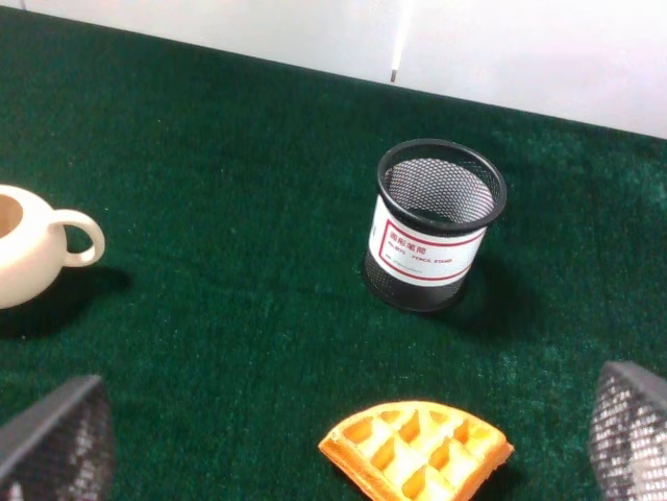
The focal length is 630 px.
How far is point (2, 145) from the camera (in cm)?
53.5
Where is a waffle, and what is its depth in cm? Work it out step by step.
Pixel: (418, 451)
Edge pixels: (321, 450), (512, 450)
Apparent span = 512 - 321 = 191 px
Physical span ≈ 11.4 cm
Depth = focal length · physical span / apparent span = 630 · 11.4 / 191 = 37.6 cm
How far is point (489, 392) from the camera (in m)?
0.43
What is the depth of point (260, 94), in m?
0.62
